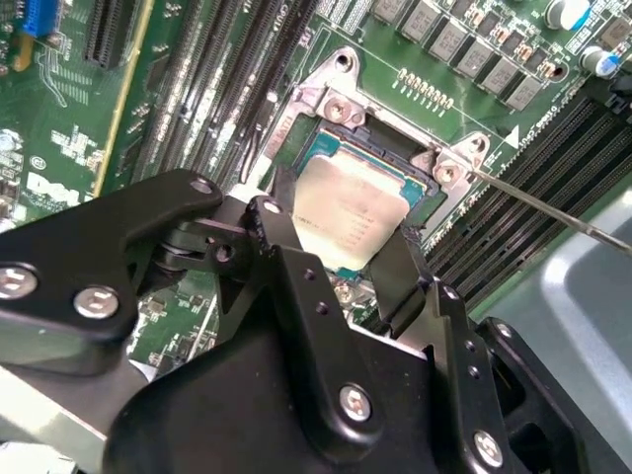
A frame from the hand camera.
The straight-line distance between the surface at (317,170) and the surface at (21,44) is ten centimetres.
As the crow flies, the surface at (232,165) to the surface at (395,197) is six centimetres.
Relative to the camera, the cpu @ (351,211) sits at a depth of fifteen centimetres.
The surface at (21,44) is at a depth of eleven centimetres.
